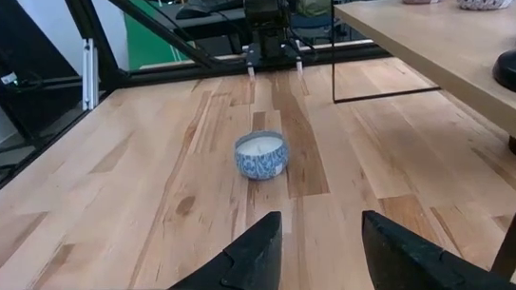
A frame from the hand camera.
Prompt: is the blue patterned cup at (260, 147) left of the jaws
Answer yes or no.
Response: Yes

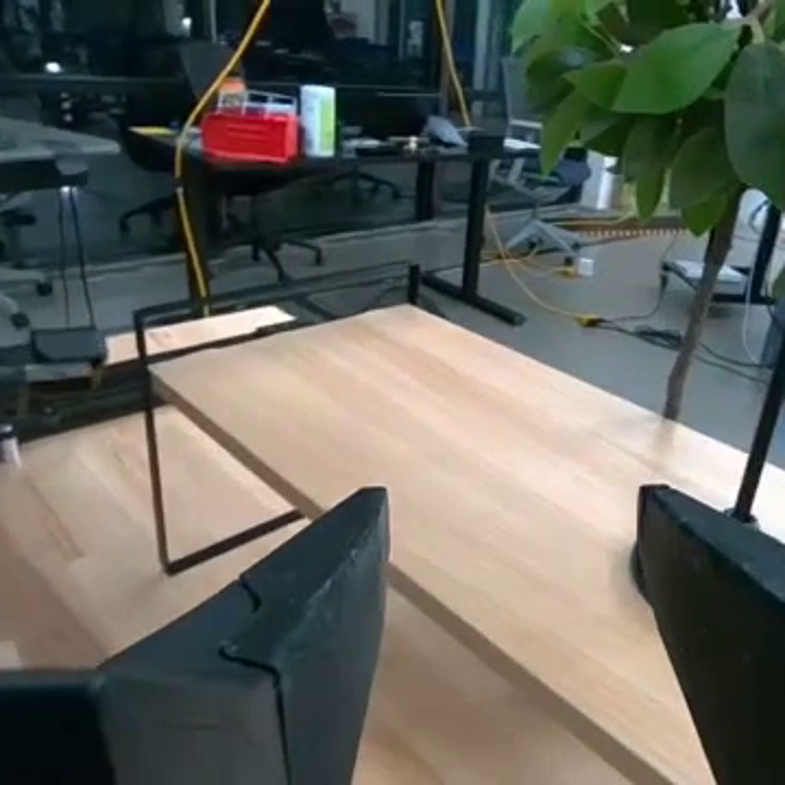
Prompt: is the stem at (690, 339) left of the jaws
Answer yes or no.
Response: No

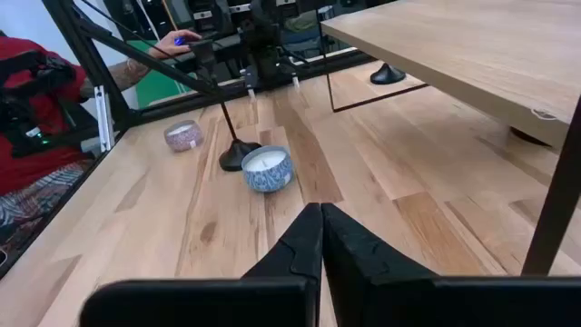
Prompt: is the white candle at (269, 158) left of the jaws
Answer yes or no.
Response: Yes

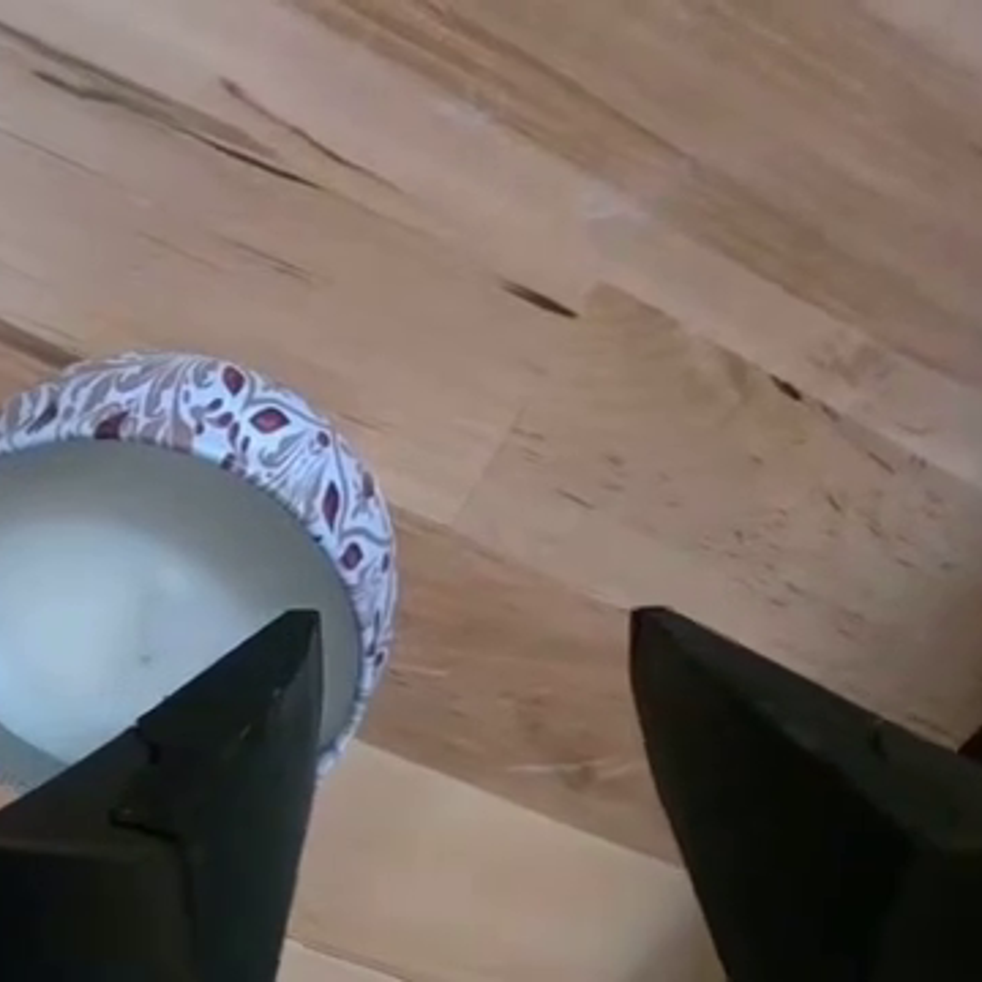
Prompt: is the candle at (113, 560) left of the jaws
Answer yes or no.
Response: Yes

